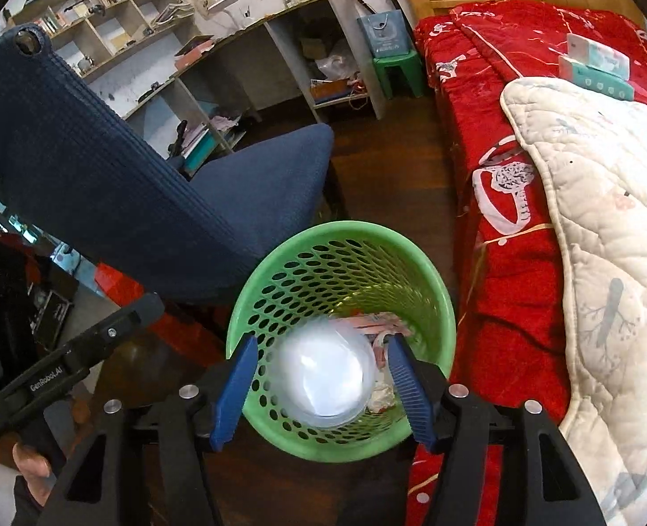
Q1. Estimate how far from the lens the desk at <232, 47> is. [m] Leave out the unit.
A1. 1.467

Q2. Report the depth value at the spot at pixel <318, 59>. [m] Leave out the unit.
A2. 1.221

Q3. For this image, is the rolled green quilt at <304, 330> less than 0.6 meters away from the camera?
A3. can't see any rolled green quilt

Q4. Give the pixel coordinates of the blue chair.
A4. <143, 189>

